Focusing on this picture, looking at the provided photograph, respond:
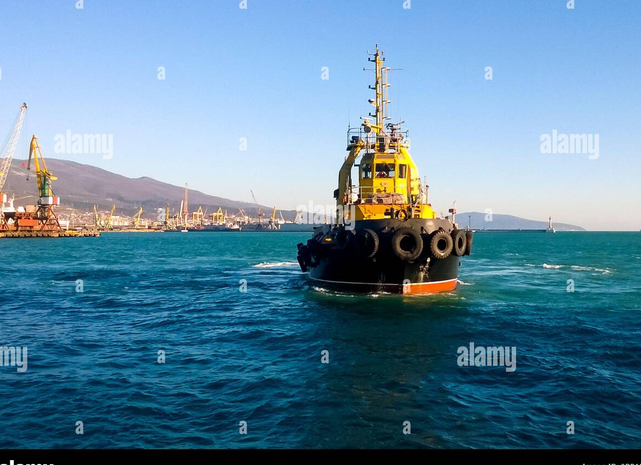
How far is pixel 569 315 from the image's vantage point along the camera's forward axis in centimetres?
2257

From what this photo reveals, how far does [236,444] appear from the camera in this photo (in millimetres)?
9133

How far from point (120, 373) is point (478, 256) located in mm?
63081

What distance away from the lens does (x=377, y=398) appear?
1180 cm

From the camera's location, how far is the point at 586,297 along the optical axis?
28256 mm

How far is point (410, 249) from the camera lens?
82.7ft

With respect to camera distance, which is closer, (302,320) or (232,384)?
(232,384)

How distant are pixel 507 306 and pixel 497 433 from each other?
654 inches

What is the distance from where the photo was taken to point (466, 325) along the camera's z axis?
20.1 metres

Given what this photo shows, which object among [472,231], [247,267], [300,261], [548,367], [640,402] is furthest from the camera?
[247,267]

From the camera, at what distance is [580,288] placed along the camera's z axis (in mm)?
32639

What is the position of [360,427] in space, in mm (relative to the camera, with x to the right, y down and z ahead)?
(907, 4439, 10077)

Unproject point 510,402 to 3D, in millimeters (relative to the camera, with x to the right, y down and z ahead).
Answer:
(4901, 4380, 11375)

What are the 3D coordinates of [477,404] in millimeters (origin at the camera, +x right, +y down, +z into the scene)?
(3998, 4400, 11291)

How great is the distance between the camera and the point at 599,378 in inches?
522

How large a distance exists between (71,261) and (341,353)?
51025mm

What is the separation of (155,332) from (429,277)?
15.8 meters

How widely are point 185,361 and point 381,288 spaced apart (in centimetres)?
1422

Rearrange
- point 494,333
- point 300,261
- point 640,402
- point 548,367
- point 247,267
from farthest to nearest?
1. point 247,267
2. point 300,261
3. point 494,333
4. point 548,367
5. point 640,402

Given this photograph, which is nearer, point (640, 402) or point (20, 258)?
point (640, 402)

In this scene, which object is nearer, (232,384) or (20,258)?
(232,384)

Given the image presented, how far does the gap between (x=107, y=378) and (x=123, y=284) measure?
23.8 meters

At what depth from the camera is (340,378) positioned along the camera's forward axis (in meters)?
13.4
